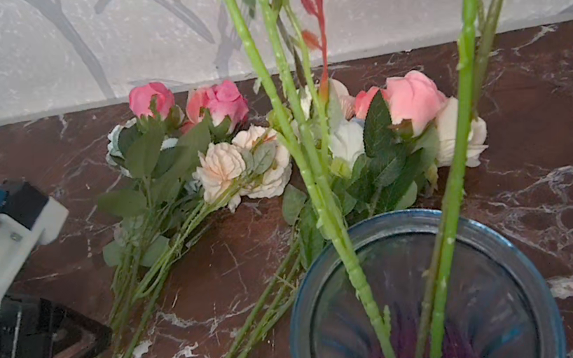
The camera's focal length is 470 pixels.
Say whether the vase at 550,345 is located less than 0.07 meters from the camera that shot this.
Answer:
no
i need the depth for the surface at 550,132
Answer:
0.488 meters
distance from camera to the surface at 371,211?
Answer:
0.446 meters
